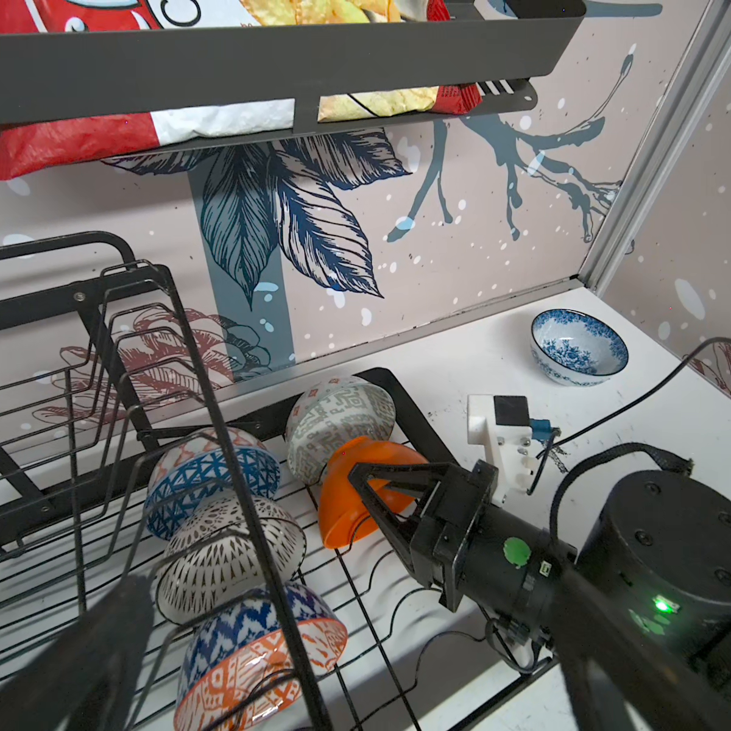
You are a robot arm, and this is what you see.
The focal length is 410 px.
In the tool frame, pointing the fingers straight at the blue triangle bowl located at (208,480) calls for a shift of 4.4 inches to the left and 5.6 inches down.
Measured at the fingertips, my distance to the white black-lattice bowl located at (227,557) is 9.7 inches.
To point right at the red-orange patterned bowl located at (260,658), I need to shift 2.0 inches to the left and 6.5 inches down.
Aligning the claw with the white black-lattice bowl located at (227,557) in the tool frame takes 3.5 inches to the left and 6.9 inches down.
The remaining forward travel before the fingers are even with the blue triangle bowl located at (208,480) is 7.4 inches.
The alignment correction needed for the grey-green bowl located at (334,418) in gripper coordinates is 0.6 inches to the left and 6.8 inches down.
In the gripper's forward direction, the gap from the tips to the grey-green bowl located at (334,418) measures 12.3 inches.
